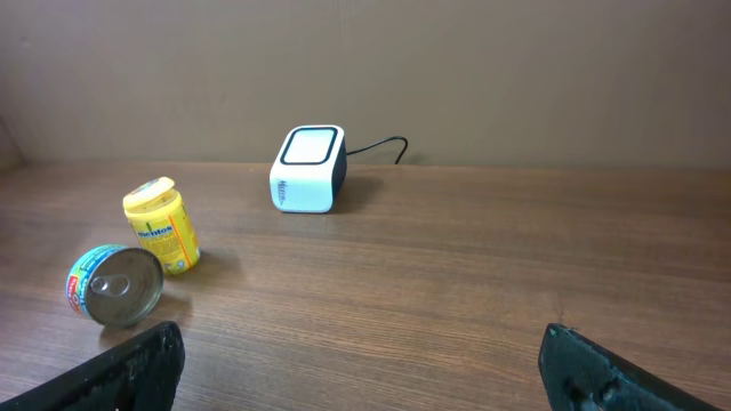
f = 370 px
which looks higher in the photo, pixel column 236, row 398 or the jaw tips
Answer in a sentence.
In the photo, the jaw tips appear higher than pixel column 236, row 398.
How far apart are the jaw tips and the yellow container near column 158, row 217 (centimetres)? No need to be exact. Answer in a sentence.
It measures 36 centimeters.
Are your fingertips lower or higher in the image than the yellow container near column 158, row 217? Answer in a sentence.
The fingertips are lower in the image.
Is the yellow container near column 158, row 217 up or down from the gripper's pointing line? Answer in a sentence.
The gripper should go down.
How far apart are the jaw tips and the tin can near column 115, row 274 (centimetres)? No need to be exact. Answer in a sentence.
It measures 33 centimeters.
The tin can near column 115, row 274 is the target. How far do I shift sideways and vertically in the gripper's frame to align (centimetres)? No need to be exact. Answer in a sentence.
You'd move 23 centimeters left and 13 centimeters down.
